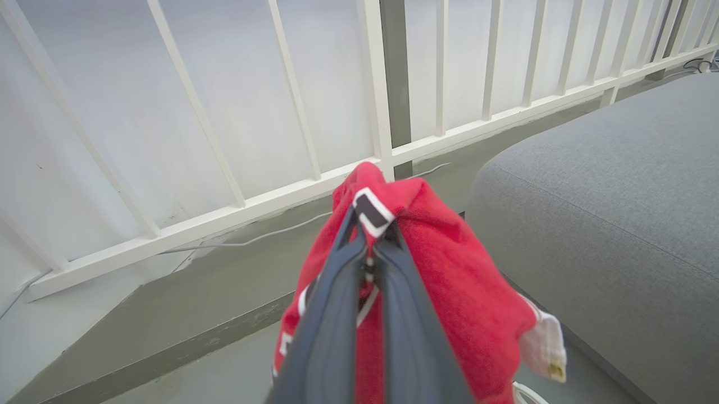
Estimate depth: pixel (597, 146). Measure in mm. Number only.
493
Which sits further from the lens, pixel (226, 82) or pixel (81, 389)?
pixel (226, 82)
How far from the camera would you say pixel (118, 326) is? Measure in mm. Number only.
632
